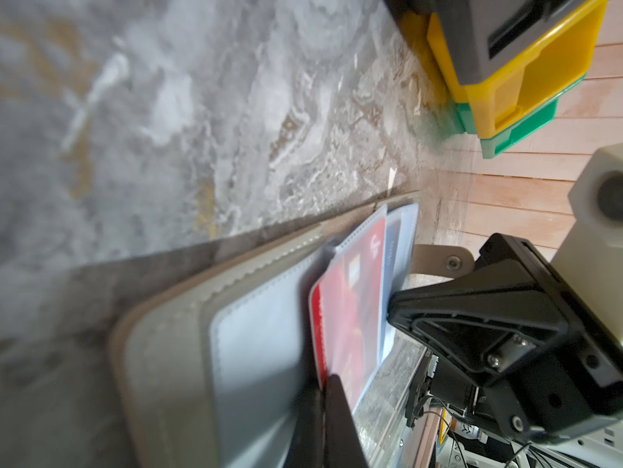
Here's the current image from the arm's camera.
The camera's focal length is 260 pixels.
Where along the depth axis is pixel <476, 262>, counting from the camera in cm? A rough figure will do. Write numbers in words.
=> Eighteen centimetres.
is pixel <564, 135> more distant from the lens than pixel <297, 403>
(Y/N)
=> Y.
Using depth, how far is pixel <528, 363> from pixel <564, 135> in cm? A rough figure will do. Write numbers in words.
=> Sixty-three centimetres.
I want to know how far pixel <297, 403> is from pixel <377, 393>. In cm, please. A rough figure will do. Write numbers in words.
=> Fourteen centimetres.
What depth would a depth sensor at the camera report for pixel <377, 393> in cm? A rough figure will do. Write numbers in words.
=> Twenty centimetres.
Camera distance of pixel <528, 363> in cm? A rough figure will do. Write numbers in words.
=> Fourteen centimetres.
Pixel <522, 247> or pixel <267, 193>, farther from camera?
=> Pixel <522, 247>.
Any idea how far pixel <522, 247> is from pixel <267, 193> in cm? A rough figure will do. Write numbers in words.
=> Eighteen centimetres.
